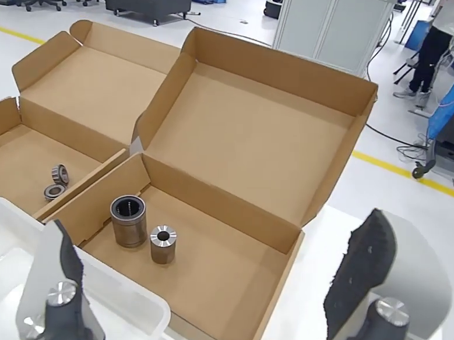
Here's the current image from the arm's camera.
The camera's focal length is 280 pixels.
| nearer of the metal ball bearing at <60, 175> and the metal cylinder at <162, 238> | the metal cylinder |
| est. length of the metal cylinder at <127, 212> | 8 centimetres |
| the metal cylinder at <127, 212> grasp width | 5 centimetres |
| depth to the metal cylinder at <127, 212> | 43 centimetres |
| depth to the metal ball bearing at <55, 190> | 49 centimetres |
